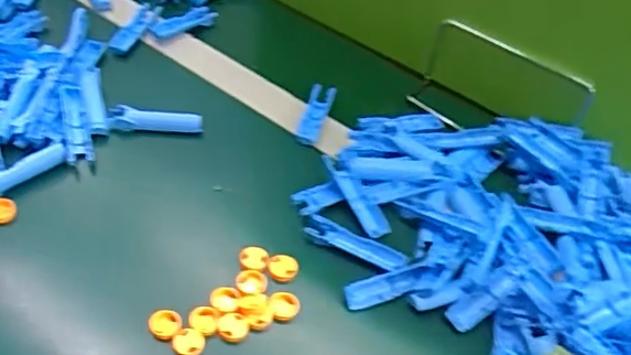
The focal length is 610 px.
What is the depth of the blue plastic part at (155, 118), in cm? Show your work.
Edges: (107, 118), (202, 123)
Actual span ≈ 8.3 cm
Span in pixels = √((202 - 107)² + (123 - 118)²) = 95 px
Depth = focal length × actual span / span in pixels = 610 × 8.3 / 95 = 53.3 cm
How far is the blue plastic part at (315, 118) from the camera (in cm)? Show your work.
Edges: (327, 87), (304, 144)
Actual span ≈ 5.6 cm
Span in pixels = √((327 - 304)² + (144 - 87)²) = 61 px
Depth = focal length × actual span / span in pixels = 610 × 5.6 / 61 = 56.0 cm
